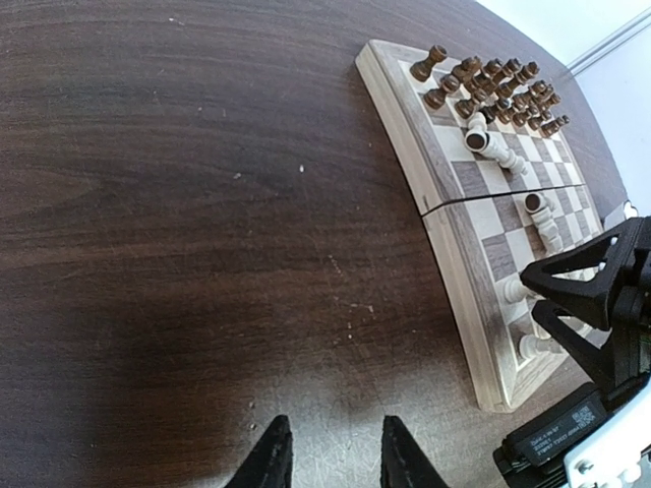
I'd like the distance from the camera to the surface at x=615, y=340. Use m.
Close to 0.115m.

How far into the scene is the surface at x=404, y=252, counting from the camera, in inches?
Roughly 8.4in.

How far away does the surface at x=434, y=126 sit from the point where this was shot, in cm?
I'd estimate 22.6cm.

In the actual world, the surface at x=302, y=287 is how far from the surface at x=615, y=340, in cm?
The distance is about 15.7cm.

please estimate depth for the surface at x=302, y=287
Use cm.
The camera is 17.7cm from the surface at x=302, y=287.

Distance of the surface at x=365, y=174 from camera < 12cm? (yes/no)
No.

